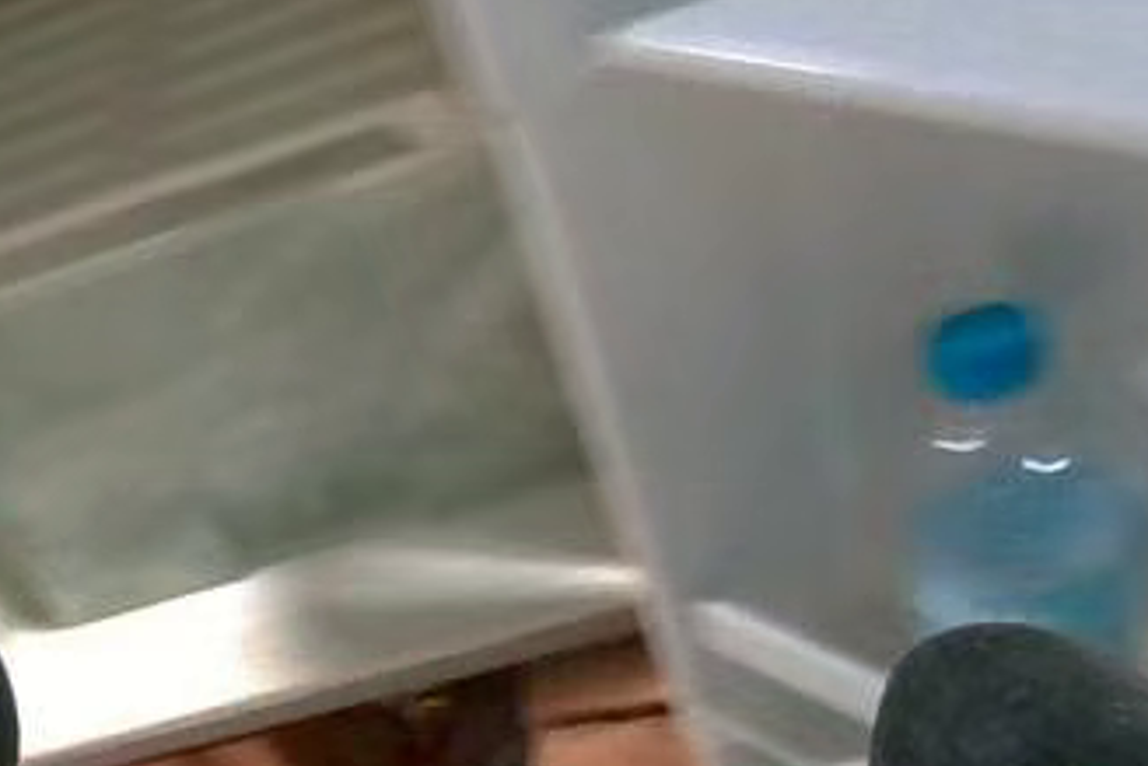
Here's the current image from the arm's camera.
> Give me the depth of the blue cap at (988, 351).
38.2 centimeters.
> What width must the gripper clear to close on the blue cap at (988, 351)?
3.0 centimeters.
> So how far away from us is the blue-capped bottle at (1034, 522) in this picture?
39.9 centimeters.
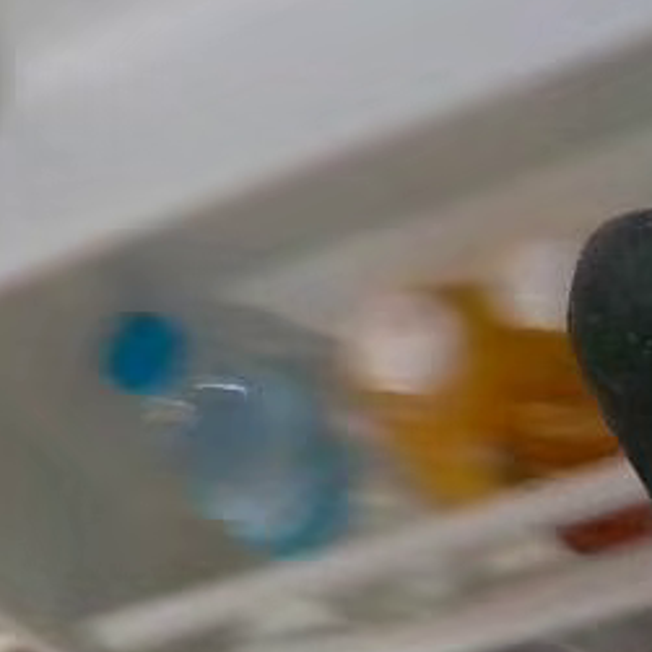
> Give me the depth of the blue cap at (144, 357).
41.7 centimeters.
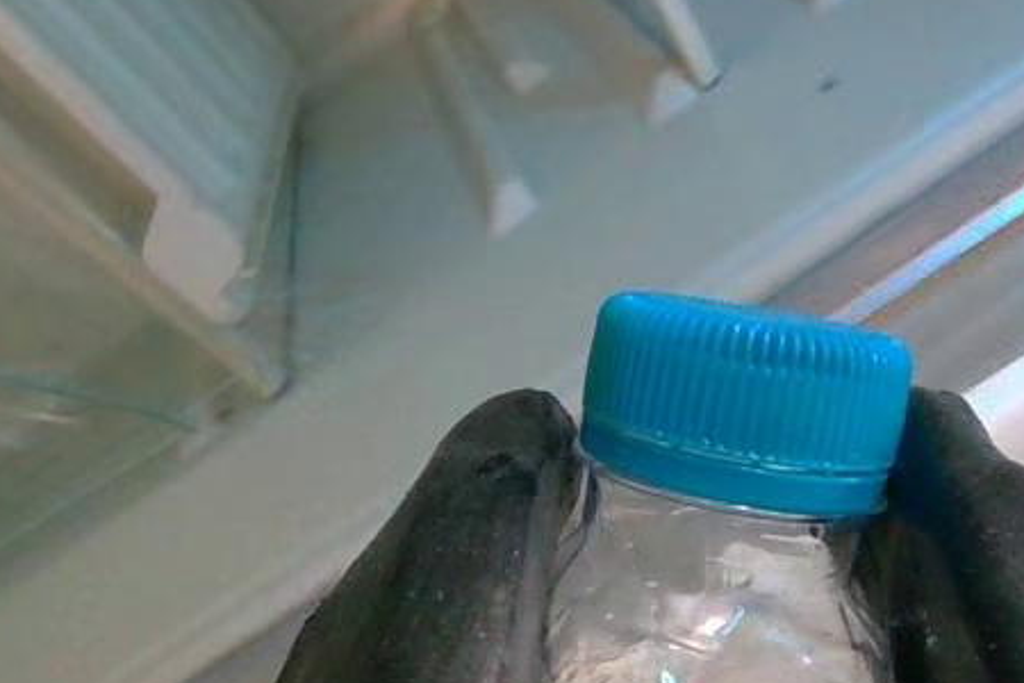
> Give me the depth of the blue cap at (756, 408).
8.0 centimeters.
